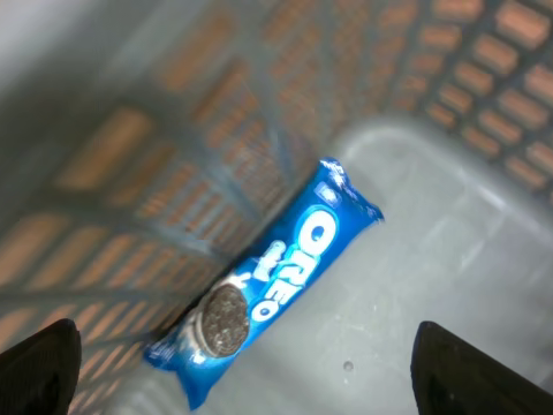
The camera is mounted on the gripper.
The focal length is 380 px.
**Give me the range from the camera to the spot at pixel (304, 339). Measure in mm.**
281

**Give me the range from the camera to the spot at pixel (485, 349). Measure in mm.**
275

**Give me the range from the camera to the spot at pixel (474, 296). Measure in mm.**
280

**Give me the range from the camera to the spot at pixel (73, 376). Measure in mm.**
89

**Give me the range from the camera to the spot at pixel (493, 223). Measure in mm.**
288

**Give me the range from the camera to the spot at pixel (551, 244). Measure in mm.**
284

